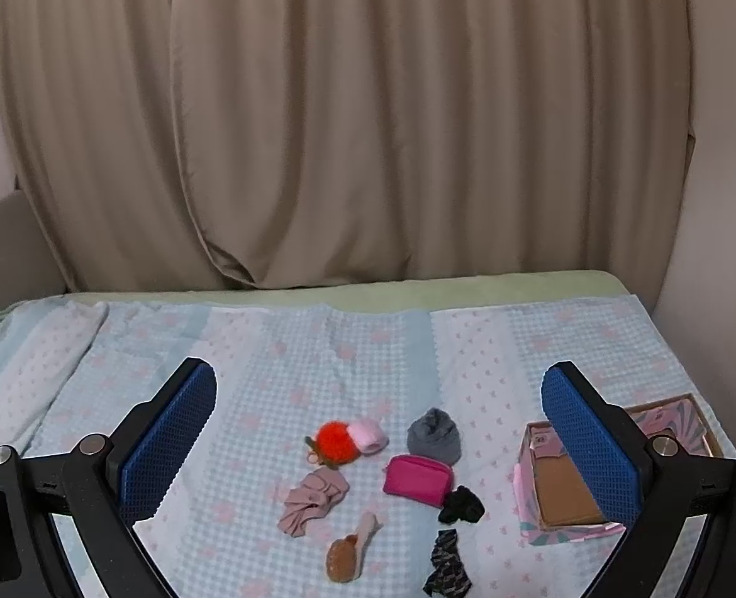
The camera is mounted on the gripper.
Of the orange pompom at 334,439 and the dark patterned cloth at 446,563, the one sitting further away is the orange pompom.
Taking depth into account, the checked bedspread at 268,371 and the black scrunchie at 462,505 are 0.505m apart.
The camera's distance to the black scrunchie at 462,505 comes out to 0.505m.
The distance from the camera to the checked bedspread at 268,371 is 0.833m.
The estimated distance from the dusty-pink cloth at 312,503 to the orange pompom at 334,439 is 0.116m.
